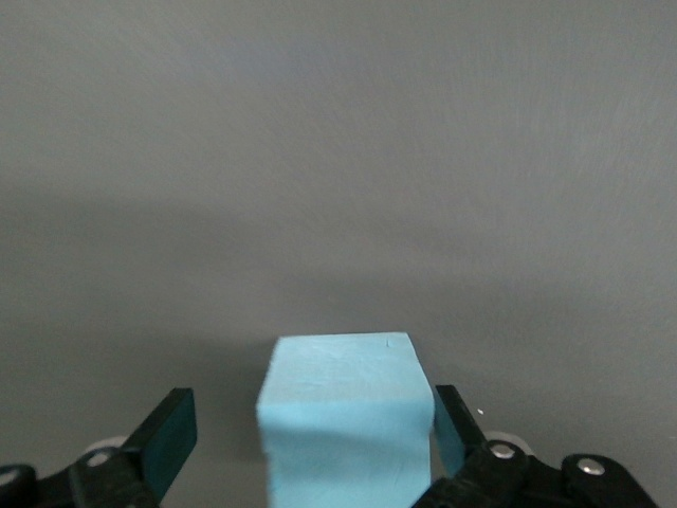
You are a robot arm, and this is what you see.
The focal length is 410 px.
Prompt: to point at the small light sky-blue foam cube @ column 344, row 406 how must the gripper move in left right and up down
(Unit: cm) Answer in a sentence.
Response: Slide 1.1 cm right and 1.2 cm up.

